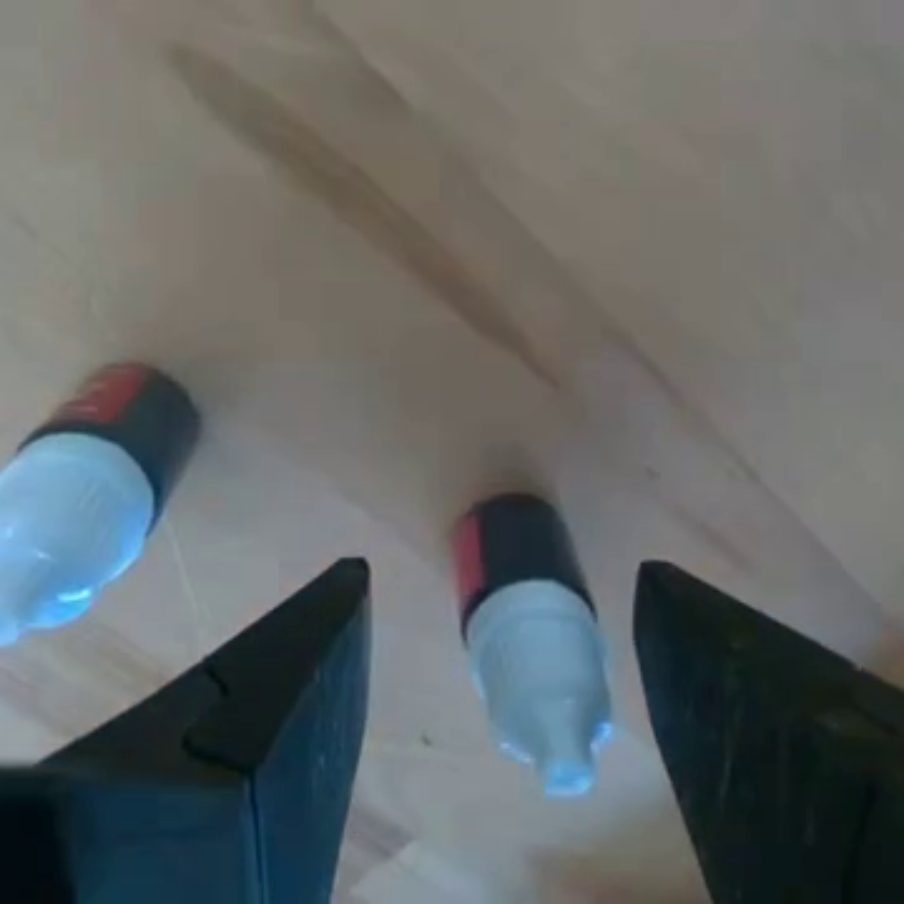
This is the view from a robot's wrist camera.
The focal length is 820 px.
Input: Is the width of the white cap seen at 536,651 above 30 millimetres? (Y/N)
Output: N.
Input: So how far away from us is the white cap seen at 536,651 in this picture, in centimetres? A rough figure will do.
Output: Around 9 centimetres.
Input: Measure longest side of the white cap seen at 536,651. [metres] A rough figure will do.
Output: Approximately 0.02 metres.
